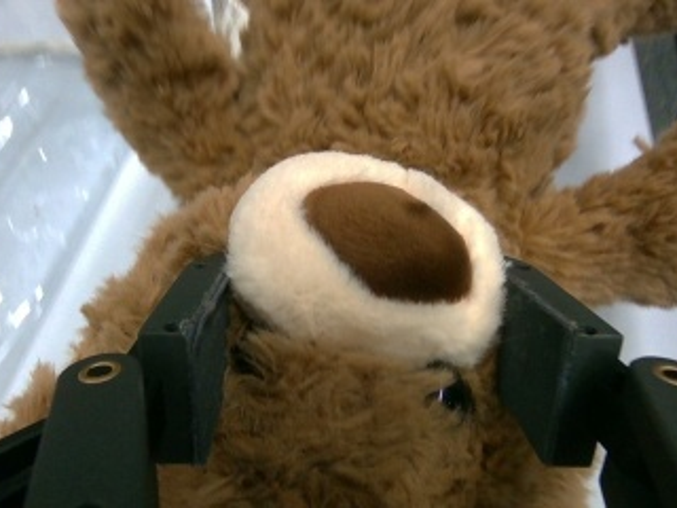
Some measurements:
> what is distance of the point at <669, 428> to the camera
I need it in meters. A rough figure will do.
Approx. 0.06 meters.
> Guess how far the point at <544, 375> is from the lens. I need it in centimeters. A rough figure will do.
Approx. 8 centimeters.
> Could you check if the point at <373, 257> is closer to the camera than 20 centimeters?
Yes.
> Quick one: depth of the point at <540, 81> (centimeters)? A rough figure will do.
Approx. 13 centimeters.
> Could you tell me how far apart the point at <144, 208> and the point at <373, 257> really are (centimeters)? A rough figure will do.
Approx. 19 centimeters.
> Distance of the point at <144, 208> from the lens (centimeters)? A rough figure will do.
Approx. 24 centimeters.
